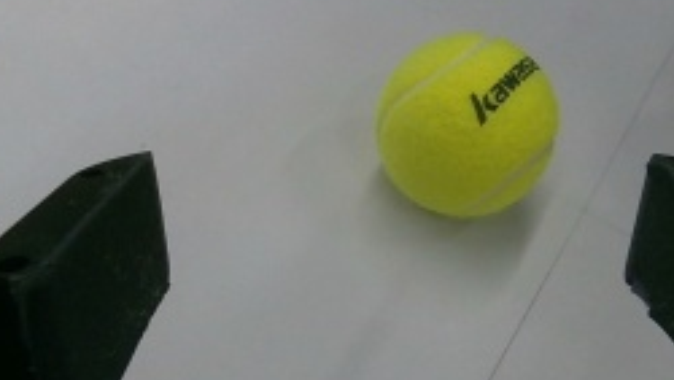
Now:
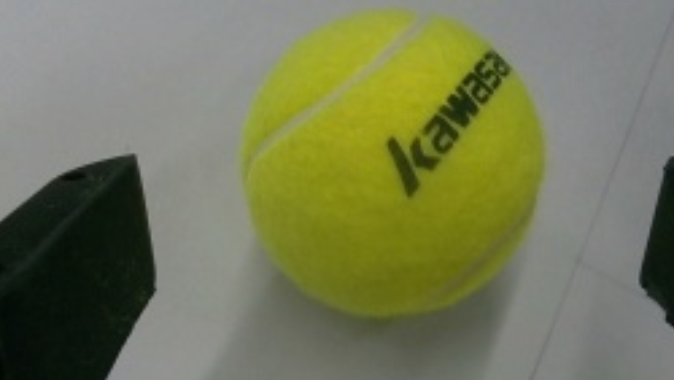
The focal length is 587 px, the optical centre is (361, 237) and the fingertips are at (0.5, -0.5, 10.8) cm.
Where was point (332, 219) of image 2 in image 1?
[437, 137]
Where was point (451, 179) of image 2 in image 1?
[504, 117]
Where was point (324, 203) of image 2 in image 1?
[433, 128]
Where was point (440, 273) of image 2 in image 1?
[495, 173]
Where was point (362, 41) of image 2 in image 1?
[456, 46]
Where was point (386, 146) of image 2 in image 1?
[469, 97]
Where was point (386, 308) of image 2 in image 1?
[460, 200]
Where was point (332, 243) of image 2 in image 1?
[435, 152]
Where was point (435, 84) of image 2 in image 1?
[497, 68]
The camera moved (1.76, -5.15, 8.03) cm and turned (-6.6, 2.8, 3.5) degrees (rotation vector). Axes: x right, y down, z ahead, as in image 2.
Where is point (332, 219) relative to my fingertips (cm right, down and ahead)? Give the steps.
Match in image 1: (437, 137)
Lens distortion: small
Without the rotation = (437, 137) rotated by (6.6, -2.8, -3.5) degrees = (401, 63)
Disparity in y = 63 - 219 = -156 px
Pixels from centre = 63 - 237 = -174 px
Depth = (focal length × move down - pixels from centre × move ahead) / disparity = (587 × (-5.15) - (-174) × 8.03) / (-156) = (-3023.05 - (-1397.22)) / (-156) = -1625.83 / (-156) = 10.4 cm
Right of the camera = (x - centre x) × depth / focal length = (332 - 361) × 10.4 / 587 = -0.5 cm
Down from the camera = (y - centre y) × depth / focal length = (219 - 237) × 10.4 / 587 = -0.3 cm
Offset = (right, down, depth) - fingertips = (-0.5, -0.3, 10.4) - (0.5, -0.5, 10.8) = (-1.0, 0.2, -0.4) cm
Between the fingers? yes
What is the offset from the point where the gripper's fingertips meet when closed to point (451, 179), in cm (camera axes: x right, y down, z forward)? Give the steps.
Match in image 1: (504, 117)
Lens distortion: small
Without the rotation = (504, 117) rotated by (6.6, -2.8, -3.5) degrees = (468, 38)
Disparity in y = 38 - 179 = -141 px
Pixels from centre = 38 - 237 = -199 px
Depth = (focal length × move down - pixels from centre × move ahead) / disparity = (587 × (-5.15) - (-199) × 8.03) / (-141) = (-3023.05 - (-1597.97)) / (-141) = -1425.08 / (-141) = 10.1 cm
Right of the camera = (x - centre x) × depth / focal length = (451 - 361) × 10.1 / 587 = 1.5 cm
Down from the camera = (y - centre y) × depth / focal length = (179 - 237) × 10.1 / 587 = -1.0 cm
Offset = (right, down, depth) - fingertips = (1.5, -1.0, 10.1) - (0.5, -0.5, 10.8) = (1.0, -0.5, -0.7) cm
Between the fingers? yes
